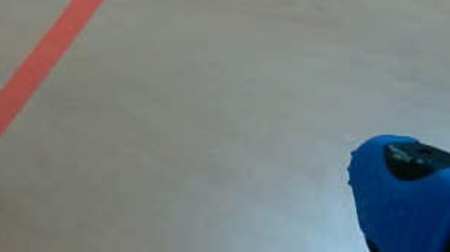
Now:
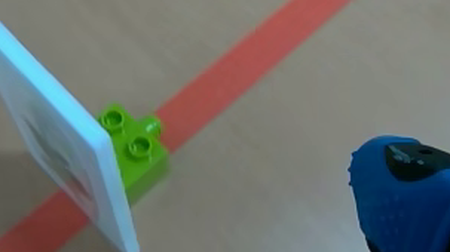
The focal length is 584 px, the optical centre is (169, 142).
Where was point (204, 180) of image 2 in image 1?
[34, 134]
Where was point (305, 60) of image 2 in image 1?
[82, 44]
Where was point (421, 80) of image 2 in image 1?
[156, 38]
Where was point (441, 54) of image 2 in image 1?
[166, 18]
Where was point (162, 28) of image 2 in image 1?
out of view
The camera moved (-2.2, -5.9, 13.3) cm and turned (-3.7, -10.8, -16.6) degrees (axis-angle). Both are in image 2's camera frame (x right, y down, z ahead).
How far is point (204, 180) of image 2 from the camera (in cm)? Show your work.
Match in image 1: (34, 134)
Lens distortion: small
Without the rotation = (34, 134) rotated by (3.7, 10.8, 16.6) degrees = (158, 75)
Disparity in y = 75 - 180 = -105 px
Pixels from centre = 75 - 142 = -67 px
Depth = (focal length · move down - pixels from centre · move ahead) / disparity = (584 · (-5.9) - (-67) · 13.3) / (-105) = (-3445.6 - (-891.1)) / (-105) = -2554.5 / (-105) = 24.3 cm
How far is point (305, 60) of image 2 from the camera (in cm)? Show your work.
Match in image 1: (82, 44)
Lens distortion: small
Without the rotation = (82, 44) rotated by (3.7, 10.8, 16.6) degrees = (228, 1)
Disparity in x = 228 - 305 = -77 px
Pixels from centre = 228 - 169 = 59 px
Depth = (focal length · move right - pixels from centre · move ahead) / disparity = (584 · (-2.2) - 59 · 13.3) / (-77) = (-1284.8 - 784.7) / (-77) = -2069.5 / (-77) = 26.9 cm
